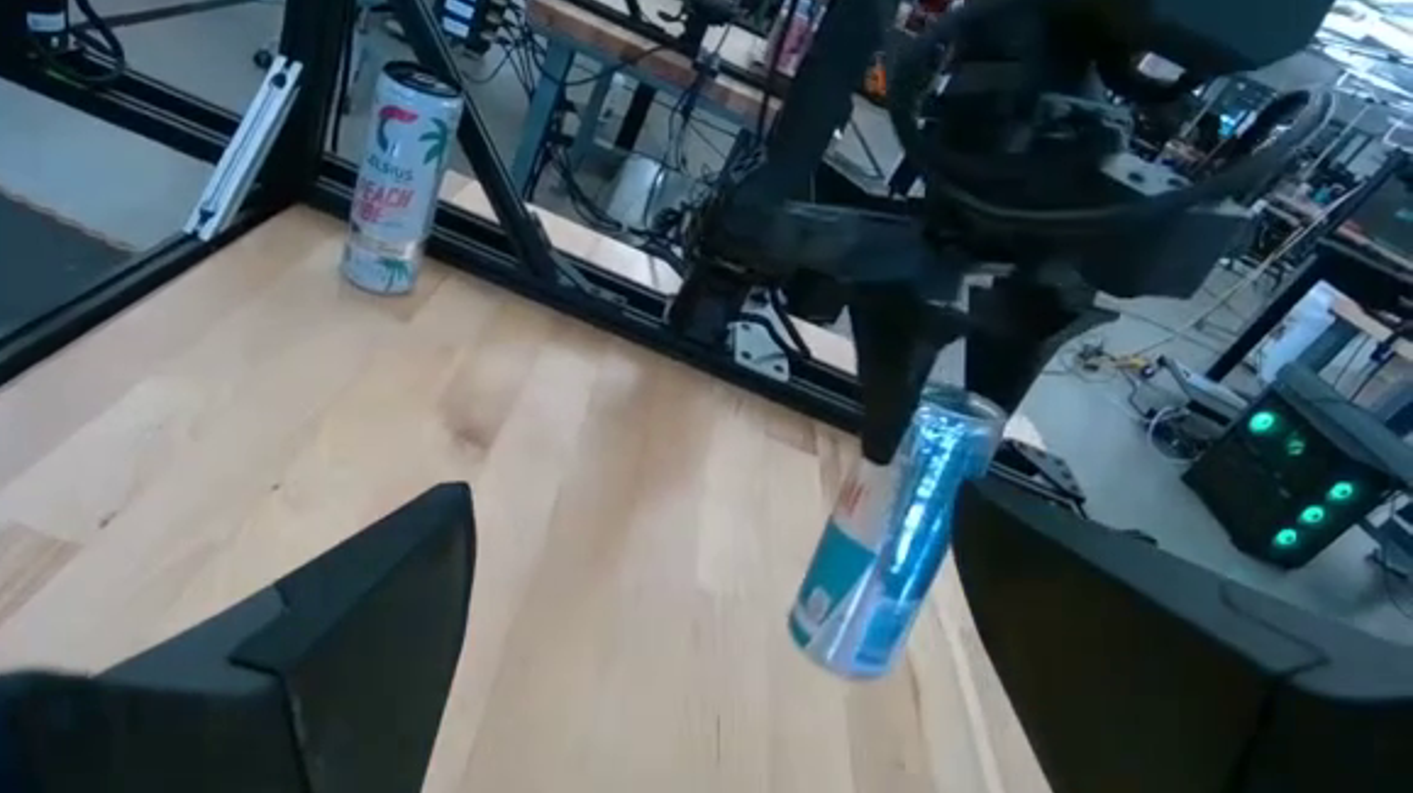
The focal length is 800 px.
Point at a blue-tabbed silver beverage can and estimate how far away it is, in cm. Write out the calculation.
Pixel: (884, 540)
Opposite edges: (825, 664), (956, 389)
Apparent span = √((956 − 825)² + (664 − 389)²) = 305 px
Physical span ≈ 14.0 cm
Distance = focal length × physical span / apparent span = 800 × 14.0 / 305 = 36.7 cm
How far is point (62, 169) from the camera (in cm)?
185.5
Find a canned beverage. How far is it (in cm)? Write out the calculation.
Pixel: (418, 103)
Opposite edges: (367, 289), (425, 72)
Apparent span = √((425 − 367)² + (289 − 72)²) = 225 px
Physical span ≈ 15.5 cm
Distance = focal length × physical span / apparent span = 800 × 15.5 / 225 = 55.1 cm
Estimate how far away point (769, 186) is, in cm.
58.2
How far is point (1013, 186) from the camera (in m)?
0.292
